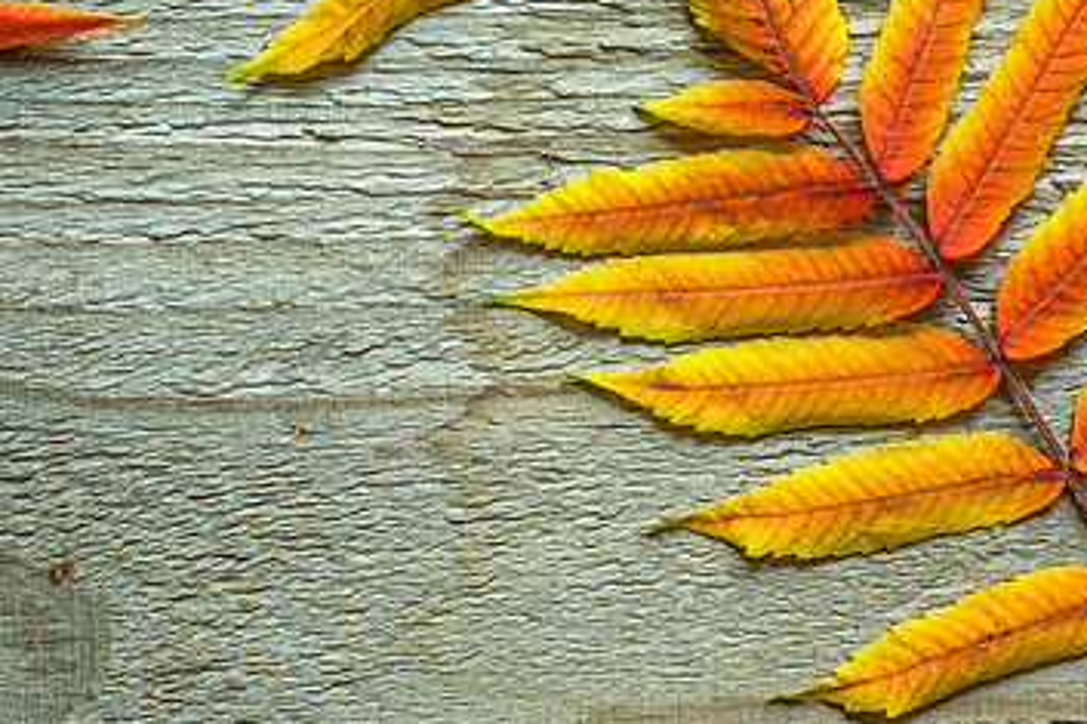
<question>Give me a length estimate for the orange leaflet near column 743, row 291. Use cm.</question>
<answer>8.3 cm.</answer>
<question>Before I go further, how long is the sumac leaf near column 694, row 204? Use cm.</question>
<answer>7.3 cm.</answer>
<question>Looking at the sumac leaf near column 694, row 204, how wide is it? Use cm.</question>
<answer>1.7 cm.</answer>
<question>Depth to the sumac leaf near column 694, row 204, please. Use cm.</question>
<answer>22.1 cm.</answer>
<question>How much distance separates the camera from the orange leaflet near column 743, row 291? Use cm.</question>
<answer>22.1 cm.</answer>
